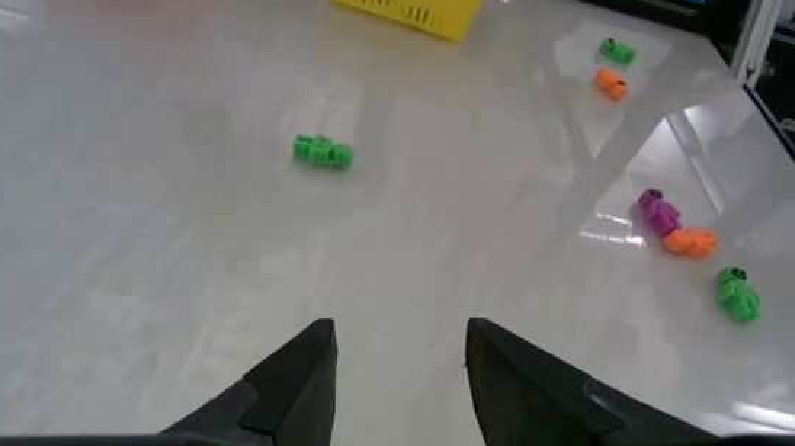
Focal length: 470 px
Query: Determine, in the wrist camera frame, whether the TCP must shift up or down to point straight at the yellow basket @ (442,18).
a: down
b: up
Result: b
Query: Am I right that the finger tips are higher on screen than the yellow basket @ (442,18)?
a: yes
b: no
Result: b
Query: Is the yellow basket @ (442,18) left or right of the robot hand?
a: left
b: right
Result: b
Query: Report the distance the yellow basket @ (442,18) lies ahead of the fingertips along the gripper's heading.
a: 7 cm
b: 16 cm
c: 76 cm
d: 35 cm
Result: d
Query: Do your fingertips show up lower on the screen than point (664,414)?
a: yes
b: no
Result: b
